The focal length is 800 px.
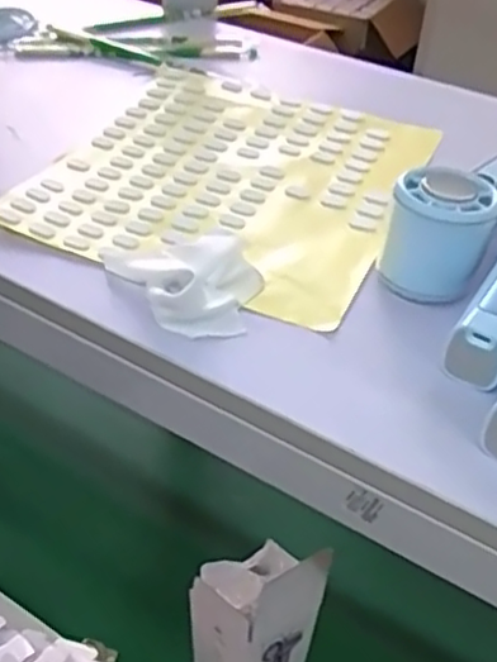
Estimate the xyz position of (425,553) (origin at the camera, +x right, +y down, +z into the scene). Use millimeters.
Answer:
(89, 113, 409)

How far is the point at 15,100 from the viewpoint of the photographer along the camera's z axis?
64.1 centimetres

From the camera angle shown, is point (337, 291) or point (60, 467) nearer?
point (337, 291)

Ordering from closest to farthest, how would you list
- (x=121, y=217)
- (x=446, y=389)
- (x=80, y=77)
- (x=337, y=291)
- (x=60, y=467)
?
(x=446, y=389) → (x=337, y=291) → (x=121, y=217) → (x=80, y=77) → (x=60, y=467)

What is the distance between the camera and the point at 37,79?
0.675m

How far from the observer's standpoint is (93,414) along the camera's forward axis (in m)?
1.006

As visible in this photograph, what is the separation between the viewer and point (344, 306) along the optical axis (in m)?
0.470

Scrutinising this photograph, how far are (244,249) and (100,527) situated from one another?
612mm

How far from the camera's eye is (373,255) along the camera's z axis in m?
0.508

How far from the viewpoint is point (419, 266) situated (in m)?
0.474

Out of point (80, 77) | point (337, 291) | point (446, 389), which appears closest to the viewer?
point (446, 389)

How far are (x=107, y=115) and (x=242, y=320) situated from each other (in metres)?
0.252

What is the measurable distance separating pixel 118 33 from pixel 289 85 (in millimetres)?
163

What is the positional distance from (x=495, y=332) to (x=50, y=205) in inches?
11.54

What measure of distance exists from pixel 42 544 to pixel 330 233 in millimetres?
630

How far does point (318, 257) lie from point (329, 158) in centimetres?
12.3

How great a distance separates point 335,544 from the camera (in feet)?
3.447

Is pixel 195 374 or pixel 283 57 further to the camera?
pixel 283 57

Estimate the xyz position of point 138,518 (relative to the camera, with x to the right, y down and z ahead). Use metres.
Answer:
(-0.140, 0.240, 1.006)

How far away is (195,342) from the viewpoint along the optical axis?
0.444 metres

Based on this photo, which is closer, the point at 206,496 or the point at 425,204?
the point at 425,204

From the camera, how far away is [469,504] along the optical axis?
0.378m

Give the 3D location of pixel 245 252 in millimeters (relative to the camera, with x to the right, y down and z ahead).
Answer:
(-2, -47, 492)
